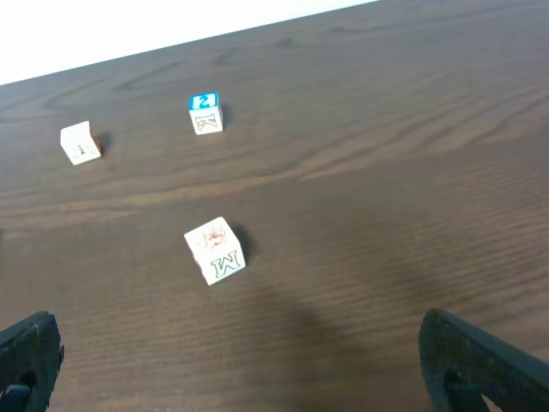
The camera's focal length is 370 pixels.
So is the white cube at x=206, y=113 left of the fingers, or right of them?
left
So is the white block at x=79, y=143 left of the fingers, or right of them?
left
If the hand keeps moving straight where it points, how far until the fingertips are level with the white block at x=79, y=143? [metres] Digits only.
0.295
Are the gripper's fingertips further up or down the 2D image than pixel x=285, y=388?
up
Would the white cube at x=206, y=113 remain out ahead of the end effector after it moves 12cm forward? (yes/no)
yes
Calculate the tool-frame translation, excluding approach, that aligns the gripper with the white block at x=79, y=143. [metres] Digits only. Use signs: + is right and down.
[-0.160, 0.029]
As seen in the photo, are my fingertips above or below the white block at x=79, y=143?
below
